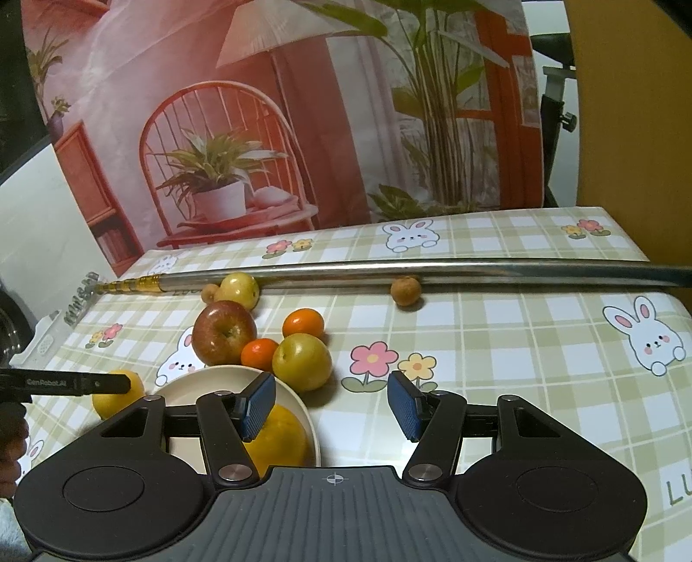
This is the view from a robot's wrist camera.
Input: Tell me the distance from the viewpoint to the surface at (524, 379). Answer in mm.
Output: around 218 millimeters
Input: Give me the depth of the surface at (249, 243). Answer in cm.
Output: around 54.6 centimeters
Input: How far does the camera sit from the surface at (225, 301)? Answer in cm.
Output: around 30.0 centimeters
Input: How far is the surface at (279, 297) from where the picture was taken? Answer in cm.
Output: around 39.1 centimeters
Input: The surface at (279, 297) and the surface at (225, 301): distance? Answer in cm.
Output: around 9.9 centimeters
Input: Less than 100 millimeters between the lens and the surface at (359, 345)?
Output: nope
